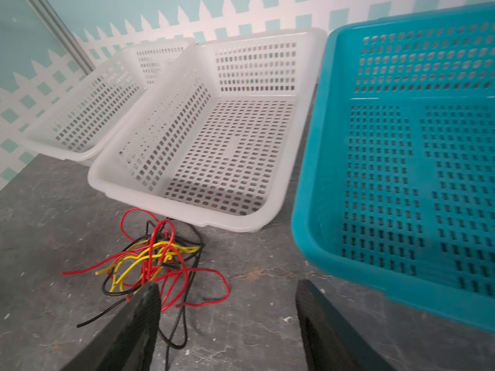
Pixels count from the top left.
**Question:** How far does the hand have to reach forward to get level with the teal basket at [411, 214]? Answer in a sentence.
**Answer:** The fingertips would draw even with the teal basket at [411, 214] after a forward move of 13.9 cm.

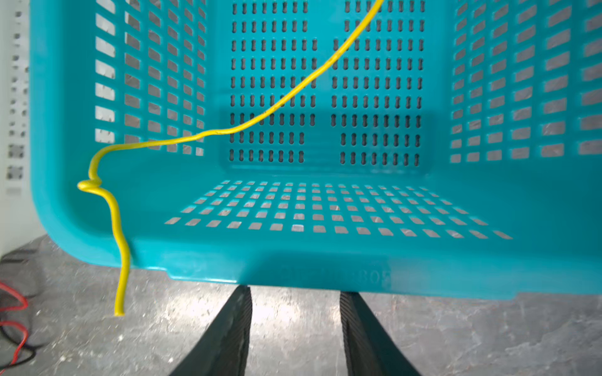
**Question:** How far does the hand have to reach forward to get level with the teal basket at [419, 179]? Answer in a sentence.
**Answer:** The fingertips would draw even with the teal basket at [419, 179] after a forward move of 10.2 cm.

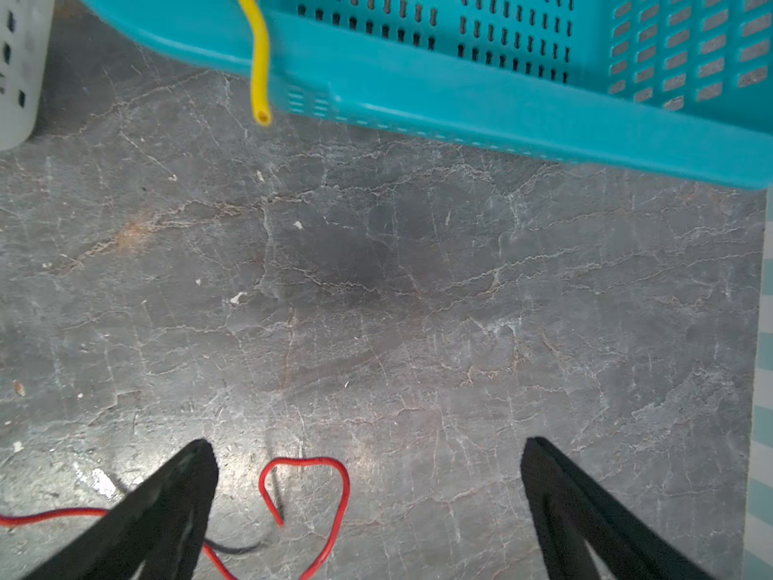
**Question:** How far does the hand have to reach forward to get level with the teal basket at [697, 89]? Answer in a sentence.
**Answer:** The fingertips would draw even with the teal basket at [697, 89] after a forward move of 12.0 cm.

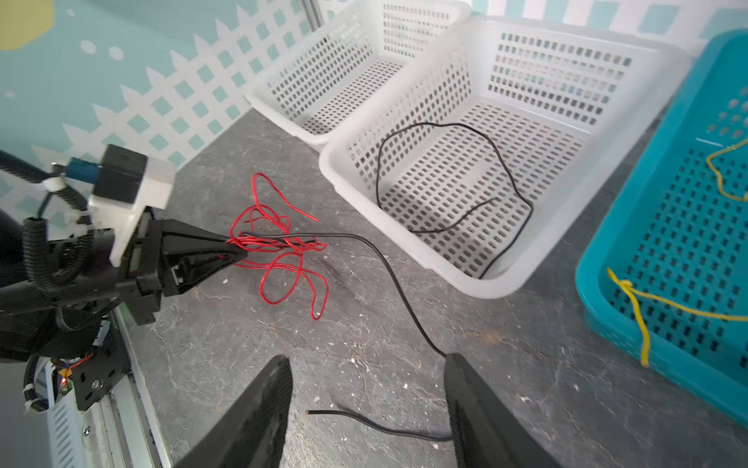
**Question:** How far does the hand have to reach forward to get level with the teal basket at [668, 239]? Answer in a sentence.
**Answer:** The fingertips would draw even with the teal basket at [668, 239] after a forward move of 18.8 cm.

